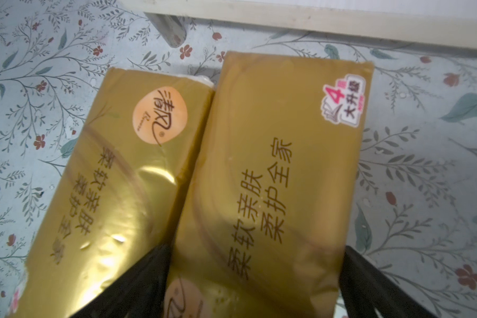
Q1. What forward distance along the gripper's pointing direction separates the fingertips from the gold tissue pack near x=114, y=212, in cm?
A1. 0.7cm

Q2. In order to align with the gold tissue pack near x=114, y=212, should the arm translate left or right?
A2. left

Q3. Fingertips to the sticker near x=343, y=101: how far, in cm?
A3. 8.7cm

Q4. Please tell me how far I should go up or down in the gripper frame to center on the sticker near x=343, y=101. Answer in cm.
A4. up 7.2cm

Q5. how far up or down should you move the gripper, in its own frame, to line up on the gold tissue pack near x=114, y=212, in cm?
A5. up 2.2cm

